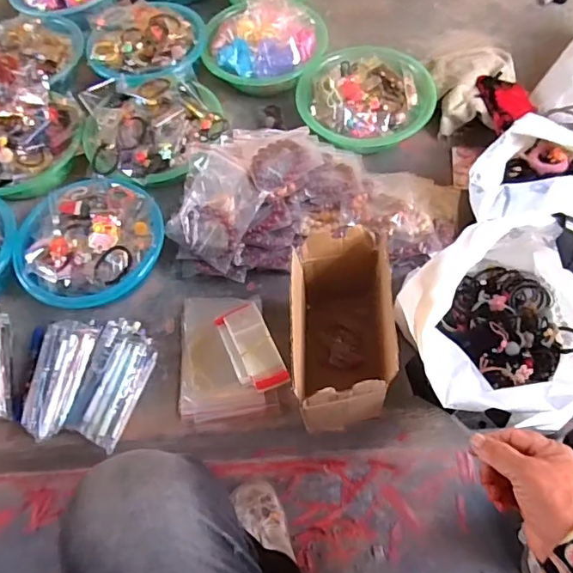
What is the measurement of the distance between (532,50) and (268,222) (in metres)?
0.66

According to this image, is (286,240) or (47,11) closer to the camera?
(286,240)

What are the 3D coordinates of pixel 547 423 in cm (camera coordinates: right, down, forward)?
(35.8, 18.8, 66.3)

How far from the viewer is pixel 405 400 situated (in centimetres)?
68.9

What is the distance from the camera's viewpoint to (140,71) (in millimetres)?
959

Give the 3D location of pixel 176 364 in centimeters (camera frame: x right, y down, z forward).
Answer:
(-16.3, 11.8, 76.4)

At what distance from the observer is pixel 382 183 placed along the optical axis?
0.80m

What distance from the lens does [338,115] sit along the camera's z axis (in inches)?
34.30

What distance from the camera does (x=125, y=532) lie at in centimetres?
40.2

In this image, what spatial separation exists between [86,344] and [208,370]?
6.93 inches

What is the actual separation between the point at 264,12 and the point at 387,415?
77.8cm

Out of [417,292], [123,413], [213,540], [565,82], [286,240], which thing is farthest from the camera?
[565,82]

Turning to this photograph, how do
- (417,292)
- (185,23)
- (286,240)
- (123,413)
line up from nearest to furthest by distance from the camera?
(417,292) → (123,413) → (286,240) → (185,23)

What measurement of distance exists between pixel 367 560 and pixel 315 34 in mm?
936

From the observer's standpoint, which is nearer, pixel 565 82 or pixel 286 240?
pixel 286 240

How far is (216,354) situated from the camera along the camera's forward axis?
74.8cm

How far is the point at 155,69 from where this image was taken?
0.97 m

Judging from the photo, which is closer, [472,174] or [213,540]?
[213,540]

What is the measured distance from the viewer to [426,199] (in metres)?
0.81

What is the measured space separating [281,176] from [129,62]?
418 millimetres

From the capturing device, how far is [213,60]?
0.97 meters

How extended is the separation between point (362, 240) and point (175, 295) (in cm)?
31.8

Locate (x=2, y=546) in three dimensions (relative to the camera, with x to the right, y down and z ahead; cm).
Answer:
(-46.6, 42.9, 83.6)
